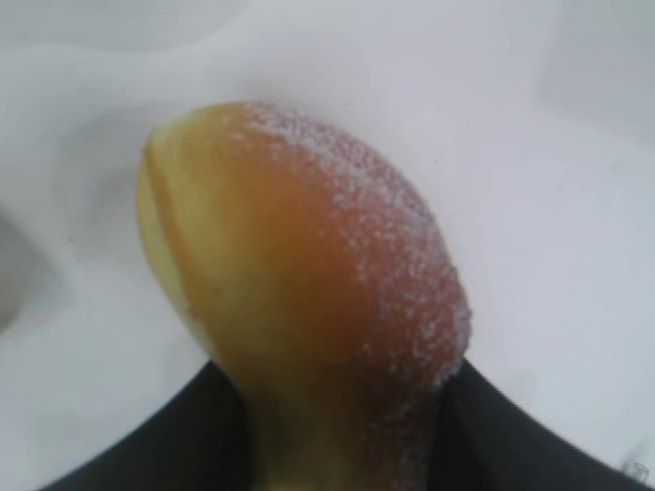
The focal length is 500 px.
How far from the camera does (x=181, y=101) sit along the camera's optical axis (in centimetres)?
12.3

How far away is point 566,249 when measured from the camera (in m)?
0.16

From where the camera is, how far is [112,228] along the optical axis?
12.6cm

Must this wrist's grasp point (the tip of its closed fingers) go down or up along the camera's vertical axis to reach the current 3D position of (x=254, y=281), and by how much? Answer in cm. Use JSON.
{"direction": "up", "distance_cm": 2.3}

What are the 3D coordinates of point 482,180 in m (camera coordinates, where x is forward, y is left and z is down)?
(0.148, -0.045, -0.014)

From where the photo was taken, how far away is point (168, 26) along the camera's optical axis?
11.9 cm

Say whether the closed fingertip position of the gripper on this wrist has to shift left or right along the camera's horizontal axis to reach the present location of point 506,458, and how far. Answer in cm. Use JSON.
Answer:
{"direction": "right", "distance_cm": 2.1}

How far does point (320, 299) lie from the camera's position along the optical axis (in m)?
0.08

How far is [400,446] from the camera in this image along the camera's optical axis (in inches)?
3.44

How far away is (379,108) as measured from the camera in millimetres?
136

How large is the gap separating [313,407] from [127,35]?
0.09m

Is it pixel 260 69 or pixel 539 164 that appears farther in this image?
pixel 539 164

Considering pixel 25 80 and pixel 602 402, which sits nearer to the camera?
pixel 25 80

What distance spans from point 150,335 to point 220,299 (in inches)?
2.45

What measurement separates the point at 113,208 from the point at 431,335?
84 mm

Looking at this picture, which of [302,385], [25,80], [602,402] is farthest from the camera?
[602,402]

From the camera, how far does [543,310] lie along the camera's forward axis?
0.16 metres

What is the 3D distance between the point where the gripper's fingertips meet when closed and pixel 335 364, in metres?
0.04

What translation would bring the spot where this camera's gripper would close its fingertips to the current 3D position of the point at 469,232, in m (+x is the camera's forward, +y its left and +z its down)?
(0.030, -0.040, -0.031)

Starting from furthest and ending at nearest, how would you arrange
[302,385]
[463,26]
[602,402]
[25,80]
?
[602,402], [463,26], [25,80], [302,385]

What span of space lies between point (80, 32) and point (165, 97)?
2.2 cm

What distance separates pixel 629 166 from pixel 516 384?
0.08m

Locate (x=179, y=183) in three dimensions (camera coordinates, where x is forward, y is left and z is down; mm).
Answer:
(85, 25, -8)

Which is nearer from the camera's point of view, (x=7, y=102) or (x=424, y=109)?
(x=7, y=102)

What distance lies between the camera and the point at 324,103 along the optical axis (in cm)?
13.2

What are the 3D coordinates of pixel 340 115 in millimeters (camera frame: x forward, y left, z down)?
(134, -3, -30)

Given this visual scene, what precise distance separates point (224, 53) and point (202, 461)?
93mm
